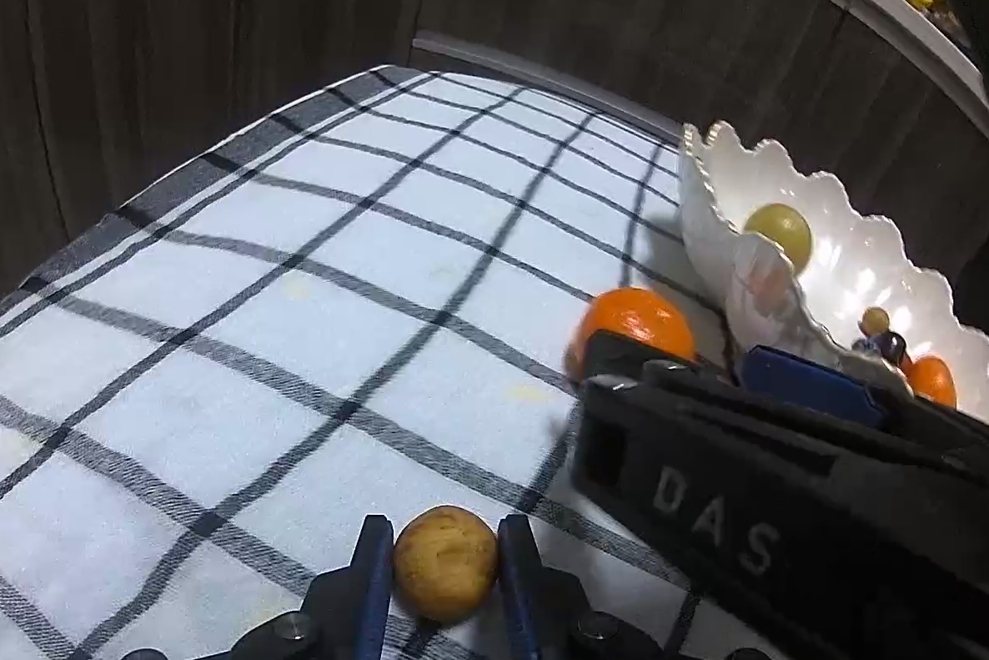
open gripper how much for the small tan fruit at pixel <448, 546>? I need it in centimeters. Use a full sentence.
Edge to edge, the small tan fruit at pixel <448, 546> spans 2.5 centimeters.
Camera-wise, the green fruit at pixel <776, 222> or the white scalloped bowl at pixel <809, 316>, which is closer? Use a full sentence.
Of the green fruit at pixel <776, 222> and the white scalloped bowl at pixel <809, 316>, the one in front from the camera's view is the white scalloped bowl.
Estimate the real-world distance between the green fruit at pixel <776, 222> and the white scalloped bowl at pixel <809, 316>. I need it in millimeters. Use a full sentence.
In the real scene, the green fruit at pixel <776, 222> and the white scalloped bowl at pixel <809, 316> are separated by 136 millimeters, point to point.
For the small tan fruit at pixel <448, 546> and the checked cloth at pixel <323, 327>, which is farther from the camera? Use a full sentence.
Of the small tan fruit at pixel <448, 546> and the checked cloth at pixel <323, 327>, the more remote from the camera is the checked cloth.
